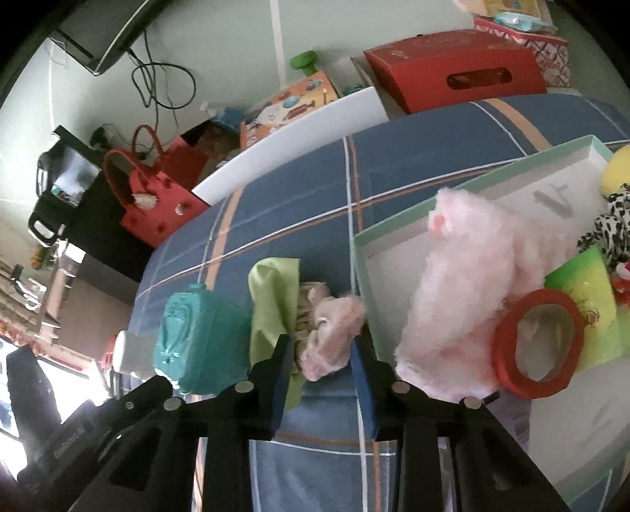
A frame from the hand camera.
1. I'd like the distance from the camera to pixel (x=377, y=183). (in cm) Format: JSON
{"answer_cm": 23.9}
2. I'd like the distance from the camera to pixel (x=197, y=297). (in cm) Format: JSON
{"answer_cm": 16.5}
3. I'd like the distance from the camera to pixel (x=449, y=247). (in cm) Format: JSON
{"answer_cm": 11.4}
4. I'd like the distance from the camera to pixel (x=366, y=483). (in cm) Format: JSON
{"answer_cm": 12.5}
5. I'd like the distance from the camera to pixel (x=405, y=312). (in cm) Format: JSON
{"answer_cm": 16.6}
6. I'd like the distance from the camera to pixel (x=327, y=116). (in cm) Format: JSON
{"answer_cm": 32.5}
